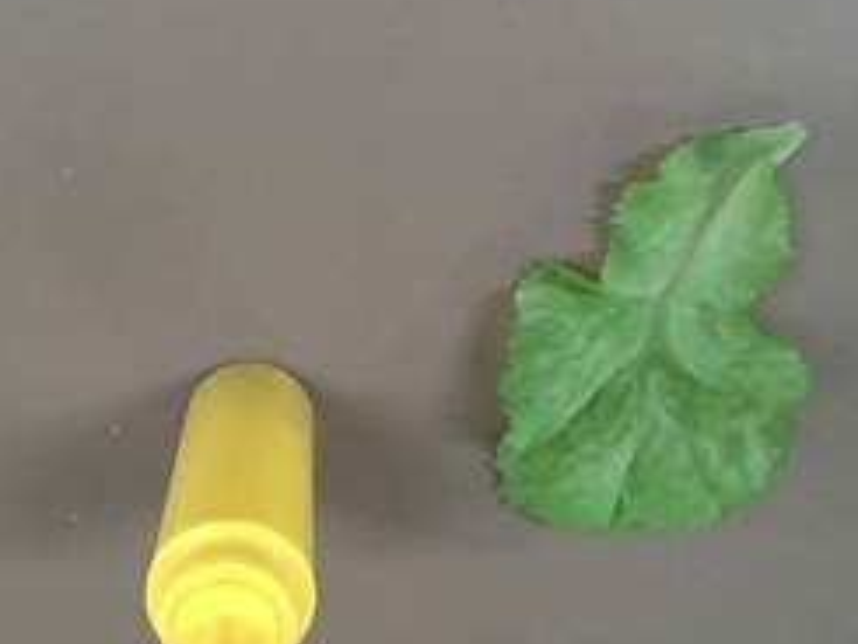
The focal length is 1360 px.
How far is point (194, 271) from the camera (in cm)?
49.5
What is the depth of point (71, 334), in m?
0.500
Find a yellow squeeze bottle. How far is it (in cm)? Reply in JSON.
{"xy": [232, 572], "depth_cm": 36.7}
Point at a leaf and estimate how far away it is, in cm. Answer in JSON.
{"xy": [646, 383], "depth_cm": 50.0}
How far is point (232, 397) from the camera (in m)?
0.473
